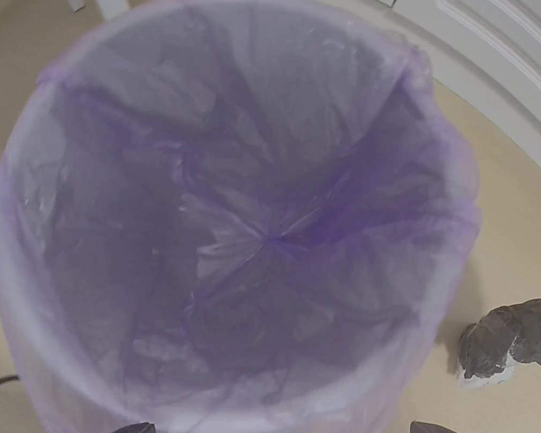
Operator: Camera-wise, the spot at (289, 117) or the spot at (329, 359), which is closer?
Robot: Looks like the spot at (329, 359).
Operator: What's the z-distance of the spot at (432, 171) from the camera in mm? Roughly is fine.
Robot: Depth: 130 mm.
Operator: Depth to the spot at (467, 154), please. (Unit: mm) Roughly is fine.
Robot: Maybe 125 mm.
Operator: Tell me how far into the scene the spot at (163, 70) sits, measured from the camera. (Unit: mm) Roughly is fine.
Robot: It's about 161 mm away.
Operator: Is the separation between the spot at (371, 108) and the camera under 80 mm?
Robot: no
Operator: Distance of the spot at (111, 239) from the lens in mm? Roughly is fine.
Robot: Its depth is about 171 mm.
